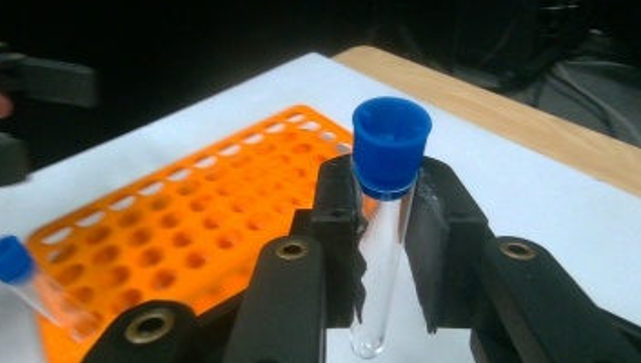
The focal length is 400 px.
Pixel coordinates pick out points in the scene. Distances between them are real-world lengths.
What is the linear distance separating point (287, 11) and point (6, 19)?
0.747 meters

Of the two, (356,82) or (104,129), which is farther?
(104,129)

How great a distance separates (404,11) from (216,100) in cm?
119.4

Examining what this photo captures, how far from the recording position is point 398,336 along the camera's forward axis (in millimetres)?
248

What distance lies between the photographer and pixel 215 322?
6.5 cm

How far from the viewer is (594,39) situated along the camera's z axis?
172.1 cm

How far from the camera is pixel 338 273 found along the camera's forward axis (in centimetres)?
7.9

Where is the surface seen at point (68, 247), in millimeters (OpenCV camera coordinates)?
(-171, 45, 277)

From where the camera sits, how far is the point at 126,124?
1.025 m

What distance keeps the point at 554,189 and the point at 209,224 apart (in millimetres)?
278

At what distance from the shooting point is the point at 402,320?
0.838ft

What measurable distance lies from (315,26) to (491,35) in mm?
633

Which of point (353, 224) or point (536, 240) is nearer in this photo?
point (353, 224)

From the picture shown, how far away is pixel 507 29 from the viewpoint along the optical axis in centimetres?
133.0

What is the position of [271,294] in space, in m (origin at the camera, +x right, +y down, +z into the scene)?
(-0.007, 0.017, 0.061)

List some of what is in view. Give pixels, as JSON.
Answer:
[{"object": "clear blue-capped tube", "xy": [380, 251]}]

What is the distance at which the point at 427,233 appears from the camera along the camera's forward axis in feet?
0.264

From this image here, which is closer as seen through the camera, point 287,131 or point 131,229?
point 131,229
